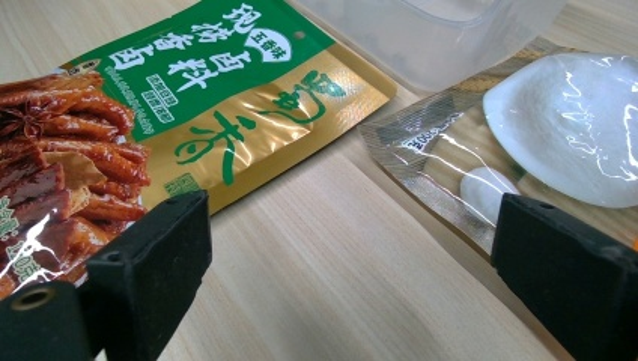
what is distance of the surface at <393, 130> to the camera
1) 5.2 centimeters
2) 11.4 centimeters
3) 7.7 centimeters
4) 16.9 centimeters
4)
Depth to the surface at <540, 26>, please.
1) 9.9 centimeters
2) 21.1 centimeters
2)
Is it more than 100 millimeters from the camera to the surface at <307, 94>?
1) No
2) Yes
2)
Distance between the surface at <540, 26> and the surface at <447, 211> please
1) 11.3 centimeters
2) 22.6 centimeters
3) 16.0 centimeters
3)
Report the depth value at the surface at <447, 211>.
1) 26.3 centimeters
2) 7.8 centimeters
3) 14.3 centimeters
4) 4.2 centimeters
3)
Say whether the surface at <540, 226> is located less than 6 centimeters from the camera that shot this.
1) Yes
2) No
2)
